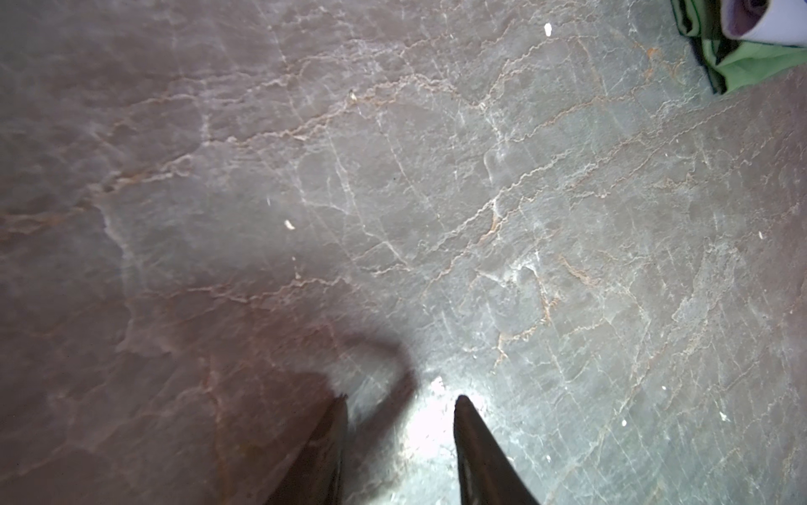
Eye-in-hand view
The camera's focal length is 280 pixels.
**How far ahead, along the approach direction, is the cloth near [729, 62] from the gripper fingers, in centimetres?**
Projected onto the approach axis, the distance from the fingertips to the cloth near [729, 62] comes to 17.7 centimetres.

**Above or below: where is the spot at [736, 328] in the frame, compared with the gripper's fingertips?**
In the frame, the spot at [736, 328] is above the gripper's fingertips.

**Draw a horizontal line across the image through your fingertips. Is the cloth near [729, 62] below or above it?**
In the image, the cloth near [729, 62] is above the fingertips.

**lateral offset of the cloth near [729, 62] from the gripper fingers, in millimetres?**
To line the gripper up with the cloth near [729, 62], it needs to move 237 millimetres to the right.

